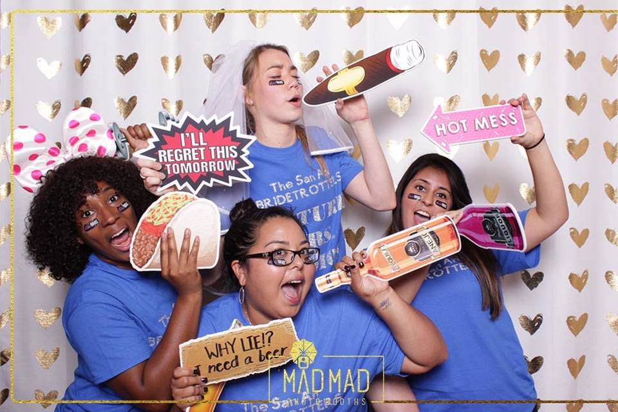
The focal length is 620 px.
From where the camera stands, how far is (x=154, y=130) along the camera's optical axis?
4.11 feet

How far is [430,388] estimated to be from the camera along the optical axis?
1.37 metres

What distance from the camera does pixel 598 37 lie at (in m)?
1.53

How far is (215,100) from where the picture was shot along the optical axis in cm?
130

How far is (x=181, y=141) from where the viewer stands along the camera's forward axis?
126 centimetres

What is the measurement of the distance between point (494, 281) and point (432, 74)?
49 centimetres

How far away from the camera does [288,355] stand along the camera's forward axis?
4.22 ft

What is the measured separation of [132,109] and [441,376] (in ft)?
3.07

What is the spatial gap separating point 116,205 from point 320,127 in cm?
45

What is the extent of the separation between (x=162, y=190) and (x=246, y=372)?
0.41m

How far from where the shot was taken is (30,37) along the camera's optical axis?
4.84 ft

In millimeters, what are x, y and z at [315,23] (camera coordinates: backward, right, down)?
(-1470, 14, -430)

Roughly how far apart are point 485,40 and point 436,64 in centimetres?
13

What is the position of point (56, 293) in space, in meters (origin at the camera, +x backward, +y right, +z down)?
(-1.55, -0.63, 0.22)

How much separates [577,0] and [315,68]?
0.69 m

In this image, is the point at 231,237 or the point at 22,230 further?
the point at 22,230

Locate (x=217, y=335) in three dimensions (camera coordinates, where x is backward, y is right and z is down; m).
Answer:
(-1.25, -0.18, 0.26)

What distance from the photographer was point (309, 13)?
1.42 metres

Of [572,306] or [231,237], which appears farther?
[572,306]

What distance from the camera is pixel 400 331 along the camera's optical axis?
125cm
